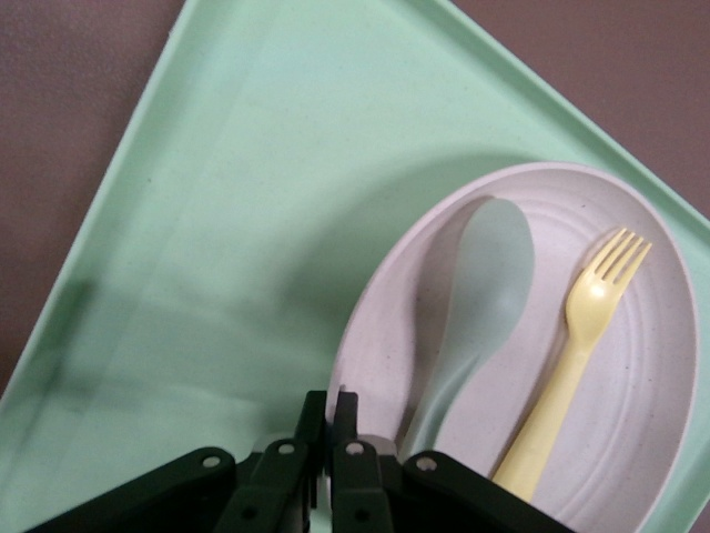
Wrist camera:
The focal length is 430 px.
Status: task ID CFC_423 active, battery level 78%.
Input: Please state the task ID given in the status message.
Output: CFC_423
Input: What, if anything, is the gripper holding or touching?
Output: The gripper's fingers appear to be at the rim of the pale pink plate.
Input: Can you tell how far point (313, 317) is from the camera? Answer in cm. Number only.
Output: 17.3
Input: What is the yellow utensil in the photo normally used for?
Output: Picking up and eating food
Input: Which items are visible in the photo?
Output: The photo shows a pale pink plate, a grey-green spoon, a yellow fork, a light green tray, a brown surface and a black gripper.
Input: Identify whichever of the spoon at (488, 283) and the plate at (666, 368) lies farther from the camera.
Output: plate
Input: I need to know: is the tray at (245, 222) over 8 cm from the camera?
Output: Yes
